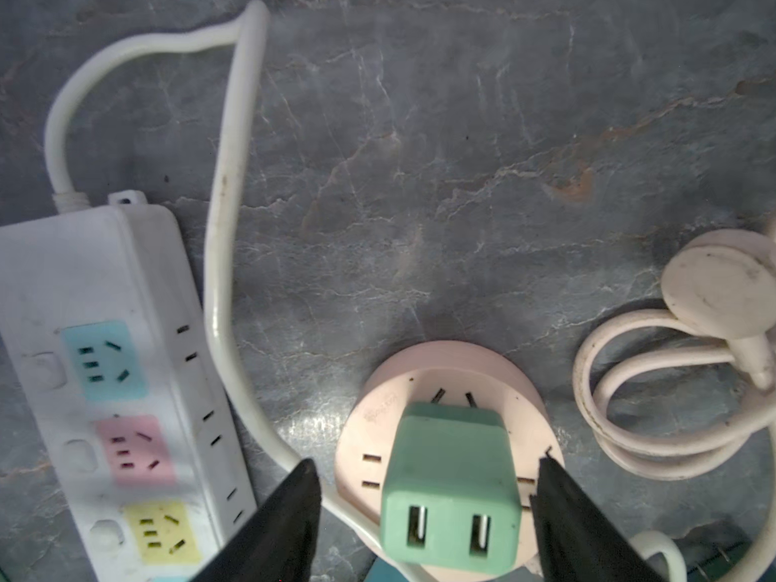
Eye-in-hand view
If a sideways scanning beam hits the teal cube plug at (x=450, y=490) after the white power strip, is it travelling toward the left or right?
Right
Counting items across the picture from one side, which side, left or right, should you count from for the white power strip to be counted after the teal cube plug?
Right
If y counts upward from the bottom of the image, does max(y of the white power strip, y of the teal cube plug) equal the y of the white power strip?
Yes
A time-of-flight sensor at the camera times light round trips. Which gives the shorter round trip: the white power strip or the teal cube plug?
The teal cube plug
